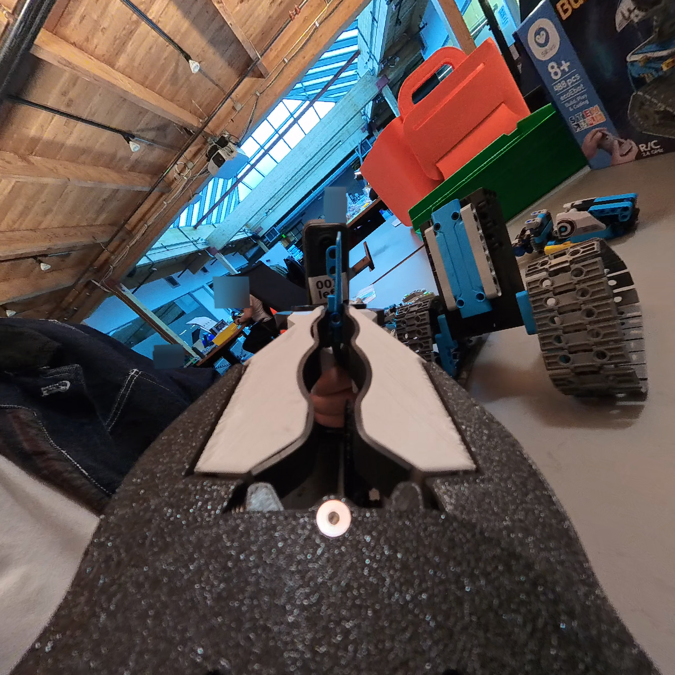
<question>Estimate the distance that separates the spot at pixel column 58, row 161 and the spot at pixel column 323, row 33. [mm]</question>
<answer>roughly 3845 mm</answer>
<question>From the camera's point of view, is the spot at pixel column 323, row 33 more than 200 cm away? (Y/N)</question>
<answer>Y</answer>
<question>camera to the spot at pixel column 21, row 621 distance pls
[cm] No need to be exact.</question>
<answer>The camera is 21 cm from the spot at pixel column 21, row 621.</answer>
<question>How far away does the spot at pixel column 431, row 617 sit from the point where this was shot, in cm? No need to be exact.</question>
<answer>It's about 4 cm away.</answer>
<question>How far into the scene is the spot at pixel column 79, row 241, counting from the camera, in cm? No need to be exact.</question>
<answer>425 cm from the camera.</answer>
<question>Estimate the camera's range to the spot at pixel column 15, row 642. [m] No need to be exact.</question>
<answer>About 0.20 m.</answer>
